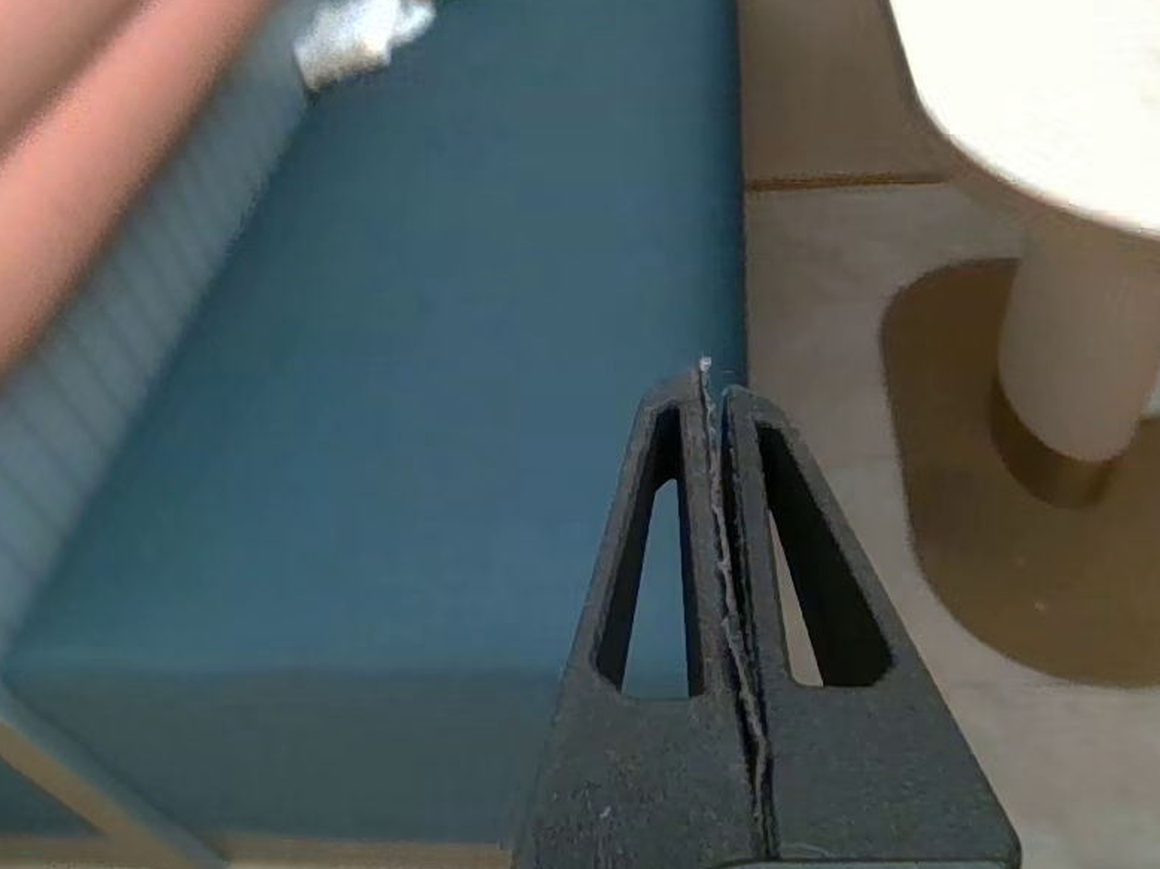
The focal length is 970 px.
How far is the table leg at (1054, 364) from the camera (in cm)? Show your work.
Physical size ~ 17.3 cm
Edges: (1001, 344), (1146, 401)
Apparent size = sqrt((1146 - 1001)**2 + (401 - 344)**2) = 156 px
Distance from the camera = focal length * physical size / apparent size = 970 * 17.3 / 156 = 107.6 cm
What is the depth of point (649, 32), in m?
1.14
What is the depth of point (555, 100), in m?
1.05
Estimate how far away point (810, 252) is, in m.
1.59
